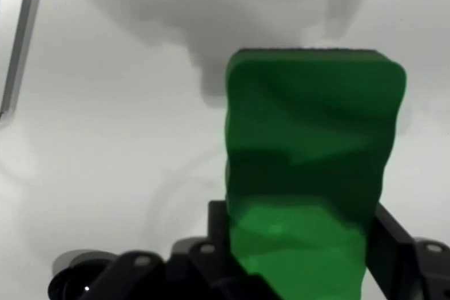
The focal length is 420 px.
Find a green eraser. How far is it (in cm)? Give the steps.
Pixel: (313, 127)
Endpoints: (226, 181), (382, 184)
Span in pixels = sqrt((382 - 226)^2 + (184 - 181)^2) = 156 px
True span ≈ 5.4 cm
Distance from the camera = focal length * true span / span in pixels = 420 * 5.4 / 156 = 14.5 cm
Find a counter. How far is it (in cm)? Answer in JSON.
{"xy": [104, 173], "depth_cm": 31.8}
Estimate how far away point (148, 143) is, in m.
0.305
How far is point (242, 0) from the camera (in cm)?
25.6
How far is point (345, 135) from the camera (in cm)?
13.8
